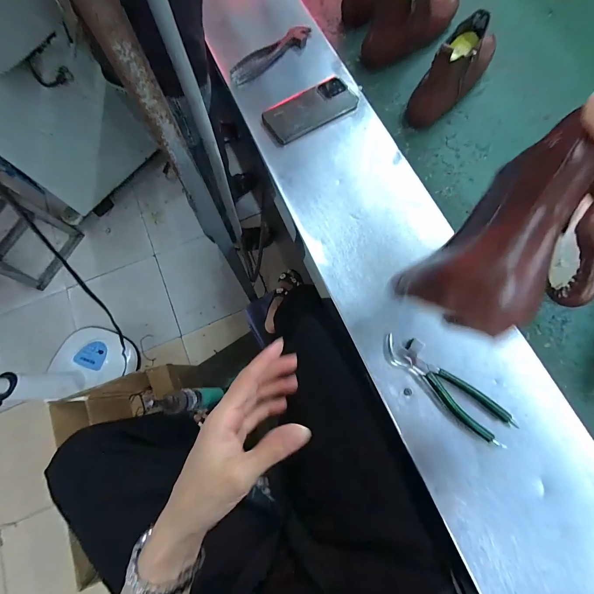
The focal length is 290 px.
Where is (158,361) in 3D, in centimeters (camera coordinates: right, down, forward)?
(-56.8, 26.4, 120.7)

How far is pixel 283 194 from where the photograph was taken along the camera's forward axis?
19.87 inches

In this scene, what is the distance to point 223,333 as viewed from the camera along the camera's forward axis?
1.25 meters

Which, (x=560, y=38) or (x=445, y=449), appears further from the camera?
(x=560, y=38)

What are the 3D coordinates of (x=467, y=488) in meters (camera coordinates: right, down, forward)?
(0.221, 0.248, 0.380)

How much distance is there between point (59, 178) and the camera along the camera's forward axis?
3.740 feet

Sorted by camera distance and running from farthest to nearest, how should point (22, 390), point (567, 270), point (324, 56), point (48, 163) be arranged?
1. point (22, 390)
2. point (48, 163)
3. point (324, 56)
4. point (567, 270)

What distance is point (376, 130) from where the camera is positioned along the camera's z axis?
54.0cm

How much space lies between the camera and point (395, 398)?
1.347 ft

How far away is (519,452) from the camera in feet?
1.26

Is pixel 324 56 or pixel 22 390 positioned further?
pixel 22 390

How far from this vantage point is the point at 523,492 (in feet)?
1.23

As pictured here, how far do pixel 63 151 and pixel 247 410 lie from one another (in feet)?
4.30

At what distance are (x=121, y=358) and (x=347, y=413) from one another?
1081 millimetres

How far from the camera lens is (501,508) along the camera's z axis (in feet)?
1.22

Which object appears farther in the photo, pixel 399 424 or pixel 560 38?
pixel 560 38

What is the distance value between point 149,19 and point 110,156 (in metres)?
1.24

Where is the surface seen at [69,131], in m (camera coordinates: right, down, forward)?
(-0.816, -0.593, 1.053)

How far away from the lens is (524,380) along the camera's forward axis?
41.0cm

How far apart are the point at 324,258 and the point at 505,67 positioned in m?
0.60

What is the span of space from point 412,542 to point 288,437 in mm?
261

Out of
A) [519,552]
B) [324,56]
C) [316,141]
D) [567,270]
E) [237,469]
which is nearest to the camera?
[237,469]

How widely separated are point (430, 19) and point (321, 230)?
0.51 metres
